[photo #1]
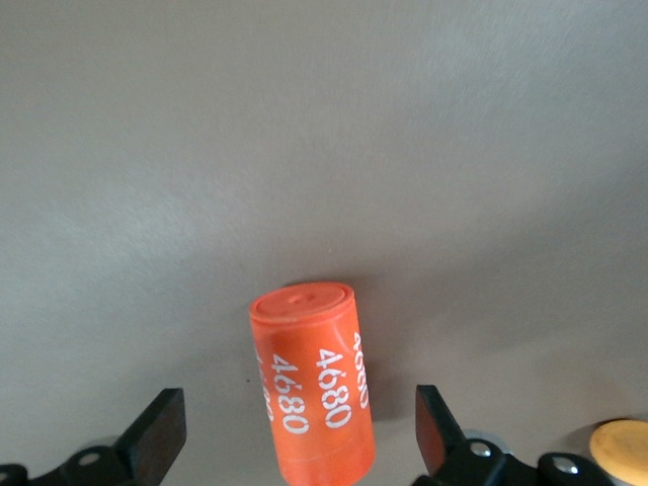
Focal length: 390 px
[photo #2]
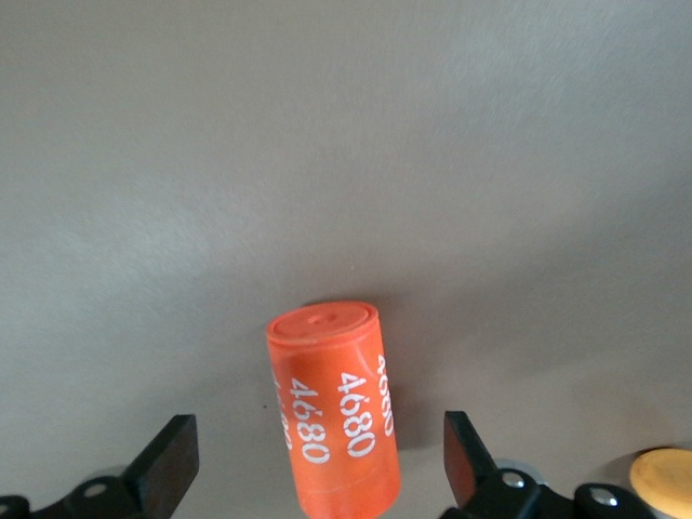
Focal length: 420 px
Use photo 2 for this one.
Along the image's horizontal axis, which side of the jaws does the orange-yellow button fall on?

right

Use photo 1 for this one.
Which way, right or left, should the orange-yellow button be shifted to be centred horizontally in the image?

left

